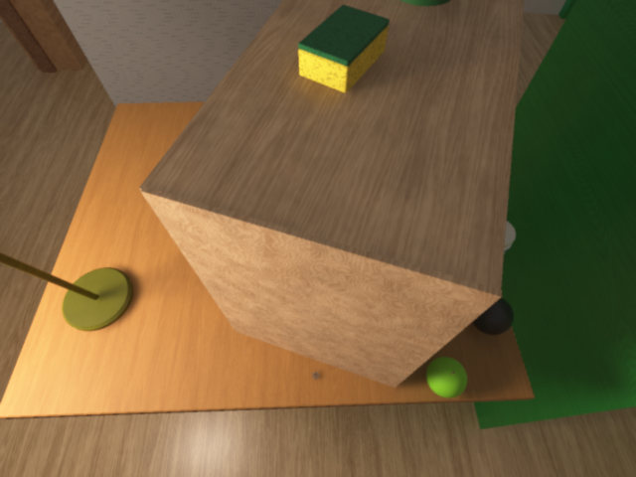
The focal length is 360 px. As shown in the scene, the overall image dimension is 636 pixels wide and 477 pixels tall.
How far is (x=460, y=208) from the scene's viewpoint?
30.2cm

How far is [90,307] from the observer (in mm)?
678

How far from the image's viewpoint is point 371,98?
1.234ft

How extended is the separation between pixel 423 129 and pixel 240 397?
52.0 cm

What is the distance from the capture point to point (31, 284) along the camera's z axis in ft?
5.626

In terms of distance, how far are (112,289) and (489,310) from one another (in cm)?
70.7

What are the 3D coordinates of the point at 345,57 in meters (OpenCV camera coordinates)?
(0.027, -0.180, 0.352)

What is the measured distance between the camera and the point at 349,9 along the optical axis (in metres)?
0.399

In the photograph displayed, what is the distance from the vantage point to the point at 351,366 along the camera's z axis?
1.953 feet

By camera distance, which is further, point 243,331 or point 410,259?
point 243,331

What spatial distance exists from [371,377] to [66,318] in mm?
575

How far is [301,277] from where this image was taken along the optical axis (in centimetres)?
35.3

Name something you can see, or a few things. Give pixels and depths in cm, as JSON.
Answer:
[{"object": "sponge", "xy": [343, 48], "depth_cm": 36.0}, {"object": "ball", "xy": [495, 318], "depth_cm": 61.6}]

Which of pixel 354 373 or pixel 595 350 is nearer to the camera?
pixel 354 373

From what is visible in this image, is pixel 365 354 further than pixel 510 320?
No

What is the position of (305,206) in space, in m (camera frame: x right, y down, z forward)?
(-0.011, -0.028, 0.304)

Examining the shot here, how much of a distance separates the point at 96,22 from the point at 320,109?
0.778 m

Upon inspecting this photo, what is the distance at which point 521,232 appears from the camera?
42.66 inches
